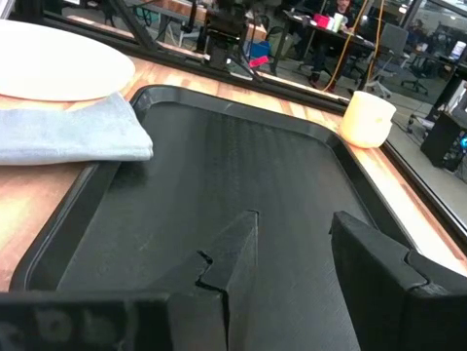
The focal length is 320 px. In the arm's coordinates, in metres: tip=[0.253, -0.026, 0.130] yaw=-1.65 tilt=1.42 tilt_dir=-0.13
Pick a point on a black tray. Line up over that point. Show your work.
Black tray: pixel (244, 159)
Spot straight below the gripper: below the image
Error right in the image ≈ -0.012 m
Error up in the image ≈ 0.312 m
Image right, in the arm's axes = (cos(yaw), sin(yaw)) = (cos(-1.65), sin(-1.65)) = (-0.079, -0.997)
Image up, in the arm's axes = (-sin(yaw), cos(yaw)) = (0.997, -0.079)
Move = error right × image right + error up × image up = -0.012 × (-0.079, -0.997) + 0.312 × (0.997, -0.079) = (0.312, -0.013) m
New position = tip + move = (0.253, -0.026) + (0.312, -0.013) = (0.565, -0.039) m
Length of the move = √(0.312² + (-0.013)²) = 0.312 m
Lined up to begin with (within 0.02 m)? 0.312 ≥ 0.02, so no
